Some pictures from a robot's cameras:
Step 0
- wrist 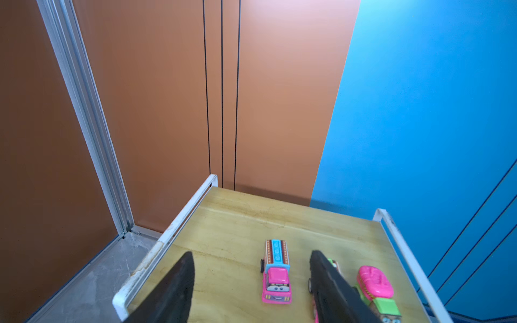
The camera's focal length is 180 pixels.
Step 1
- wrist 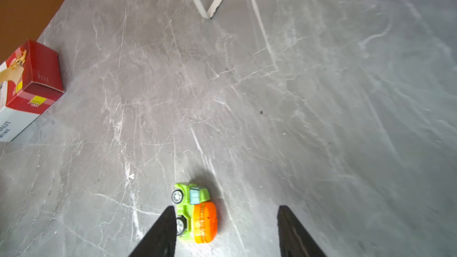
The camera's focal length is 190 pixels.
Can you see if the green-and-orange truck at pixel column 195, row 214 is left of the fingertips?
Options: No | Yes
Yes
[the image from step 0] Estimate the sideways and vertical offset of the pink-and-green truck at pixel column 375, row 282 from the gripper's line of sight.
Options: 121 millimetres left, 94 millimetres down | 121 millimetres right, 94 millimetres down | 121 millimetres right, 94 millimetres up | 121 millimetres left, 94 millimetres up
121 millimetres right, 94 millimetres down
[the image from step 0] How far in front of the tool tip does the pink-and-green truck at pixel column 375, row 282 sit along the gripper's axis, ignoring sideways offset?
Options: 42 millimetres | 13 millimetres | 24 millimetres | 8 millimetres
42 millimetres
